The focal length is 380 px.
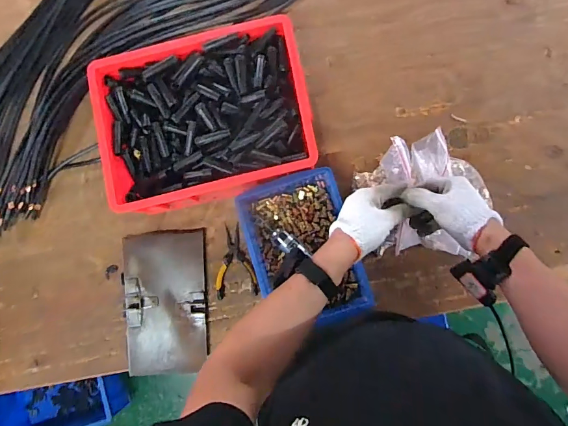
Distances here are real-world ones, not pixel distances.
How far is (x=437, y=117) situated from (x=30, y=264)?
3.216 ft

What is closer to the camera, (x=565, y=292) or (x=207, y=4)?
(x=565, y=292)

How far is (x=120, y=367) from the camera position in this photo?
860 millimetres

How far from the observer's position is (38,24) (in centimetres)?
90.5

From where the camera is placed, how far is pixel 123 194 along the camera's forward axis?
2.442 feet

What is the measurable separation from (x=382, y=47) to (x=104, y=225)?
775 millimetres

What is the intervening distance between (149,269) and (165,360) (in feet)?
0.658

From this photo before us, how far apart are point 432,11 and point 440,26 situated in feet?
0.124

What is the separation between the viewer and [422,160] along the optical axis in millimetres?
641

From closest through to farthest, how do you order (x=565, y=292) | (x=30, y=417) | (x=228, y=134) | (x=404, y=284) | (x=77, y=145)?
1. (x=565, y=292)
2. (x=228, y=134)
3. (x=404, y=284)
4. (x=77, y=145)
5. (x=30, y=417)

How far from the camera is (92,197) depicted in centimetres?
88.3

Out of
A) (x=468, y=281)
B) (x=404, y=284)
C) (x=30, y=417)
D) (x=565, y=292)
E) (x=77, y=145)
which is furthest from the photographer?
(x=30, y=417)

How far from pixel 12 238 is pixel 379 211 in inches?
32.85

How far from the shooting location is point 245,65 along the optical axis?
0.729 m

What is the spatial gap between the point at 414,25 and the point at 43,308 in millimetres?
1077

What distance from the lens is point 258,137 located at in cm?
71.5

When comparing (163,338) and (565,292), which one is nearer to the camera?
(565,292)

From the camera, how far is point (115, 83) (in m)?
0.765

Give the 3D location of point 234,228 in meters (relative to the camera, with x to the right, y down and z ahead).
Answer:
(-0.110, 0.034, 0.845)

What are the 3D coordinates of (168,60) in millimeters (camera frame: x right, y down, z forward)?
(-228, -302, 742)

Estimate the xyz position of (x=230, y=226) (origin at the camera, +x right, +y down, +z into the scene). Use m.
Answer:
(-0.121, 0.030, 0.847)

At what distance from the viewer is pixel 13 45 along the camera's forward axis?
89.8 centimetres

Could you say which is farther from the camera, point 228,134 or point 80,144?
point 80,144
